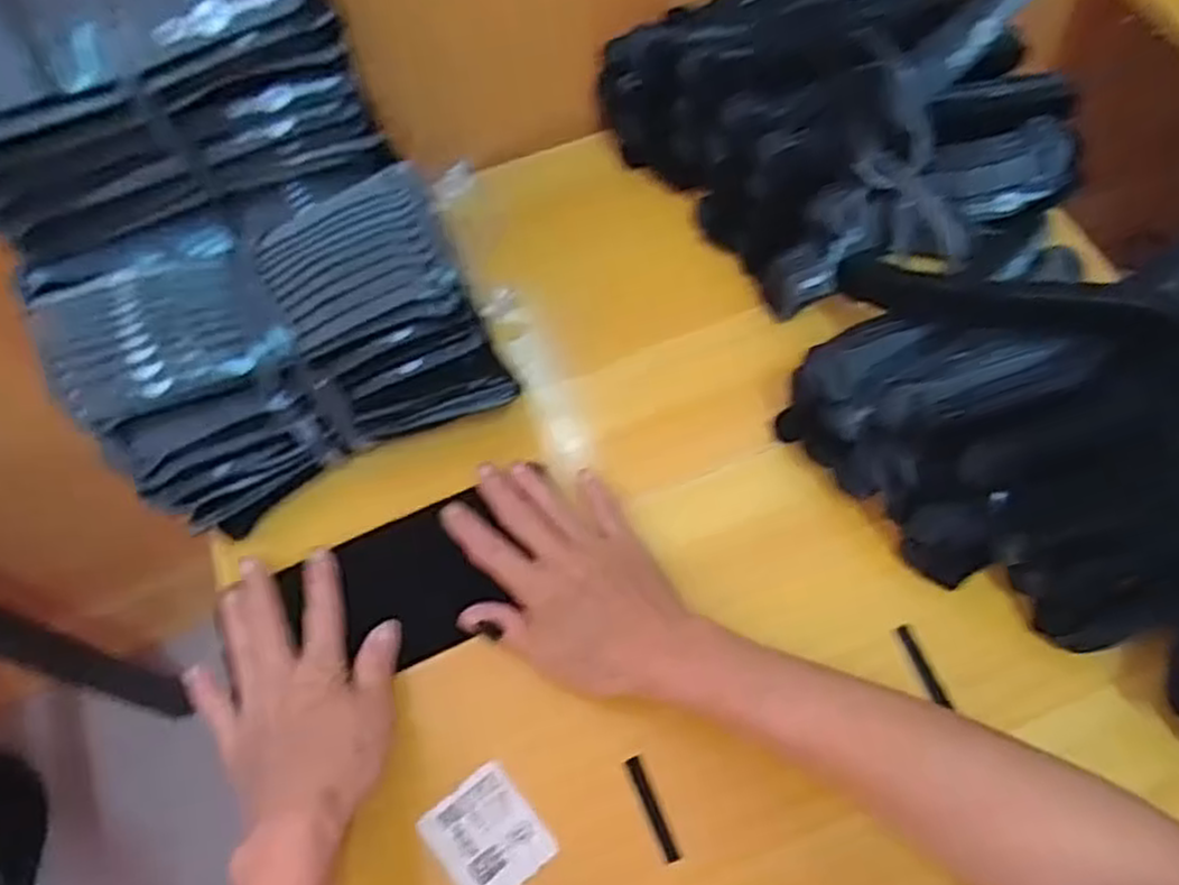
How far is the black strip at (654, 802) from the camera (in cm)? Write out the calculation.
Edge pixels: (630, 757), (674, 863)
True span ≈ 5.8 cm
Span in pixels = sqrt((674 - 630)^2 + (863 - 757)^2) = 115 px
Focal length ≈ 830 px
Depth = focal length * true span / span in pixels = 830 * 5.8 / 115 = 41.9 cm
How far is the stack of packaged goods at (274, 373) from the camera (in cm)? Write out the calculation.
Edge pixels: (72, 417), (448, 234)
True span ≈ 23.4 cm
Span in pixels = sqrt((448 - 72)^2 + (417 - 234)^2) = 418 px
Depth = focal length * true span / span in pixels = 830 * 23.4 / 418 = 46.5 cm
